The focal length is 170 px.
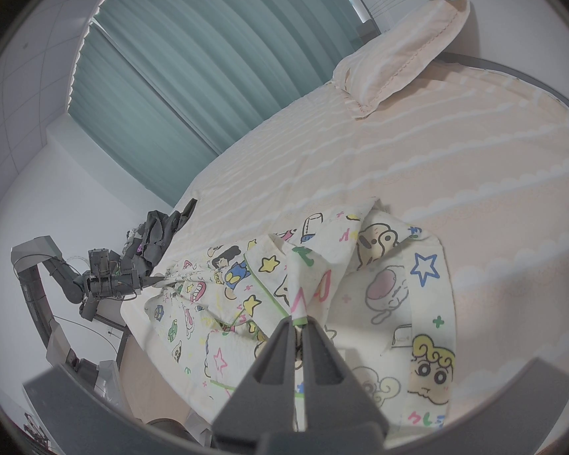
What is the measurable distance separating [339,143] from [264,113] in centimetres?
141.1

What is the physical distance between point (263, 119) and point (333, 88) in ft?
3.257

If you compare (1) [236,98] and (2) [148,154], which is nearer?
(1) [236,98]

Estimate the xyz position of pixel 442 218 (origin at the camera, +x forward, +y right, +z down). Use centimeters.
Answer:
(12.2, 14.6, -0.9)

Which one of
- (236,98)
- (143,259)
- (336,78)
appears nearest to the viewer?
(336,78)

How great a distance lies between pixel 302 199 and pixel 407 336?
0.719 ft

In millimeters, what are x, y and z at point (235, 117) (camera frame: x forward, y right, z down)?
(1419, -466, -1032)

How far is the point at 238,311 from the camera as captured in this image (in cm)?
20.1

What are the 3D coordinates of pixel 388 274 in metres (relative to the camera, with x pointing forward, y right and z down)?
(0.128, 0.089, 0.040)

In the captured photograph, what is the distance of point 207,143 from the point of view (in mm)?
1656

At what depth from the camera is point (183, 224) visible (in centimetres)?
70.1

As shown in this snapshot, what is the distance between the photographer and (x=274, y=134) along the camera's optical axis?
658 millimetres

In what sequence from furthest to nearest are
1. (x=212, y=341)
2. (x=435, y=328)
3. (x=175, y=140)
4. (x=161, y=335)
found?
(x=175, y=140)
(x=161, y=335)
(x=212, y=341)
(x=435, y=328)

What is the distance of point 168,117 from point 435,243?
223.0cm

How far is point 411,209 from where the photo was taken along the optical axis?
148 millimetres

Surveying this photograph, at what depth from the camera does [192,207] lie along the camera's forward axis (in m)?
0.749

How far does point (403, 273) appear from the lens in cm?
12.0

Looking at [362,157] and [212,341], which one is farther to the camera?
[362,157]

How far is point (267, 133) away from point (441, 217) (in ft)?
2.667

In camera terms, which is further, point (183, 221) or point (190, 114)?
point (190, 114)

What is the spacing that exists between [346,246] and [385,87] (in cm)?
40.6

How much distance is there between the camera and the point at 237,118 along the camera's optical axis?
4.687ft

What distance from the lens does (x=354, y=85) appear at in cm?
33.8
